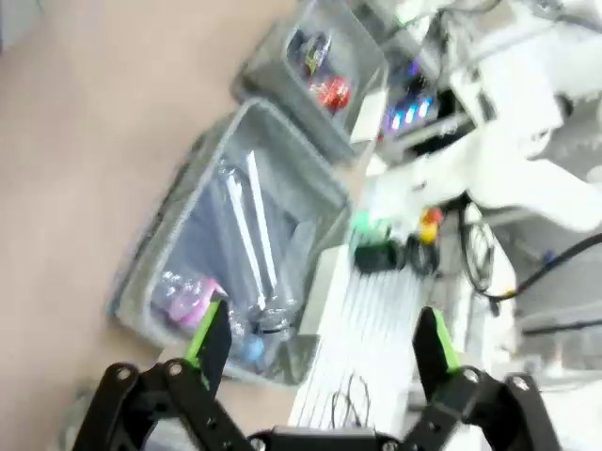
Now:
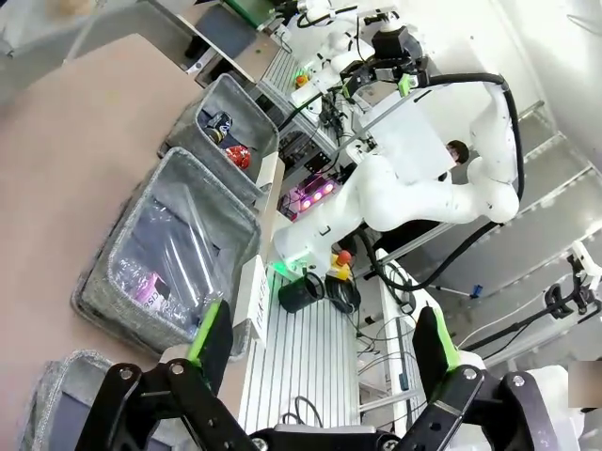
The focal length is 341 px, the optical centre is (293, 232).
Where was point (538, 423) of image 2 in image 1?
on the gripper
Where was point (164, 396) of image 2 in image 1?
on the gripper
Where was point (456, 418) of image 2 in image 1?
on the gripper
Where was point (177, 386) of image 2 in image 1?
on the gripper
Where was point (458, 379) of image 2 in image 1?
on the gripper
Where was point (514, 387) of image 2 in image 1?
on the gripper
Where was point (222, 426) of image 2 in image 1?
on the gripper
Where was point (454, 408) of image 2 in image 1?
on the gripper
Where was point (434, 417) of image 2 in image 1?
on the gripper
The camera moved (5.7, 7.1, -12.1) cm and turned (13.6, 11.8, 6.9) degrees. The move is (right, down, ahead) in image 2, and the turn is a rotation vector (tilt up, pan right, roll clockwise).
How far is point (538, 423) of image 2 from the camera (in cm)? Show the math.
Same point in image 1: it moves with the camera, so can't triangulate
Depth ~ 6.3 cm
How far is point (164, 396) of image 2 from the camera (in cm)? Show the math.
Same point in image 1: it moves with the camera, so can't triangulate
Depth ~ 8.6 cm
